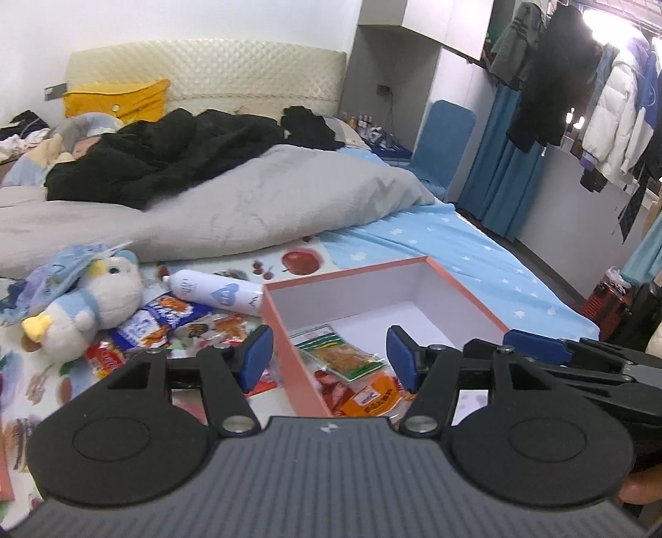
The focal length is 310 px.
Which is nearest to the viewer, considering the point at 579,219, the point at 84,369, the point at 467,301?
the point at 84,369

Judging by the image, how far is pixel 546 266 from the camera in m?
2.013

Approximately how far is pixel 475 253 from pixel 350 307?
0.533 m

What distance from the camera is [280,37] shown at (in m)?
1.581

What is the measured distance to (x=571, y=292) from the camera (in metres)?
1.798

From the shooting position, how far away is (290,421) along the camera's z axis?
6.1 cm

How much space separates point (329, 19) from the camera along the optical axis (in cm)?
161.3

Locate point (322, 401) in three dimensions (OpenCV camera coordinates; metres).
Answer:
(-0.008, 0.150, 0.304)

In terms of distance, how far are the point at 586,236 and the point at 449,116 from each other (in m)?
1.329

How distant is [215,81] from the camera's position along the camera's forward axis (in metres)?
1.534

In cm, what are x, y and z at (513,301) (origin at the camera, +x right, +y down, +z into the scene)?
(48.2, 11.1, 70.7)

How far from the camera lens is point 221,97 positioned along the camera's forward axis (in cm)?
160.6

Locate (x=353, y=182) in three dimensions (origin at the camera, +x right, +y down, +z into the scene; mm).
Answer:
(64, -213, 840)

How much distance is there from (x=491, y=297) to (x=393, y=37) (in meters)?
1.936

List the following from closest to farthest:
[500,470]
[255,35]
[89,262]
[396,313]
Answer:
1. [500,470]
2. [89,262]
3. [396,313]
4. [255,35]

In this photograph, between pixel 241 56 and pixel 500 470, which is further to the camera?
pixel 241 56

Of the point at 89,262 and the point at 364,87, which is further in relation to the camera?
the point at 364,87

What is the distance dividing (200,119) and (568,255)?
2.468 meters

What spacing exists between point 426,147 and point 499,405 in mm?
2064

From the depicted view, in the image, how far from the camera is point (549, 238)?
1975 mm

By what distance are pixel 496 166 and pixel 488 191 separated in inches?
8.75

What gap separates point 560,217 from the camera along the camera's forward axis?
6.063ft

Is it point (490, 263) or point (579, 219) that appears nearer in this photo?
point (490, 263)
